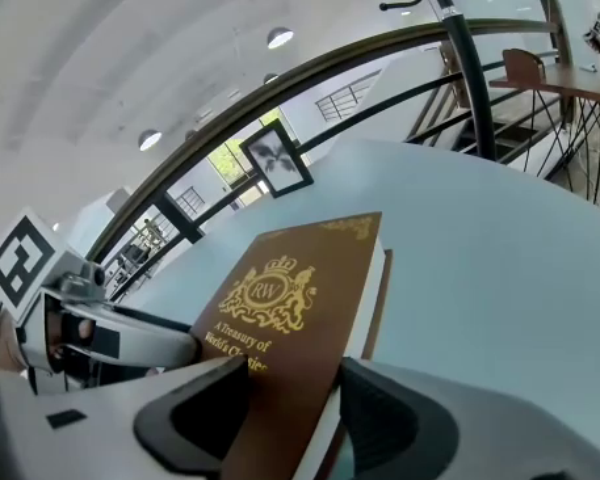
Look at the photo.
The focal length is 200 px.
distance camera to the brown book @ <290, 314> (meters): 0.11
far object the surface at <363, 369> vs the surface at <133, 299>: surface at <133, 299>
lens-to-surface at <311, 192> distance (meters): 0.40
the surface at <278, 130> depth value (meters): 0.37
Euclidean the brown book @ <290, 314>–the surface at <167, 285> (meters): 0.52
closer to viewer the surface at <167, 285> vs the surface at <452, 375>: surface at <452, 375>
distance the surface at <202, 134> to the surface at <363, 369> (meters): 0.71
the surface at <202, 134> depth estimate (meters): 0.56
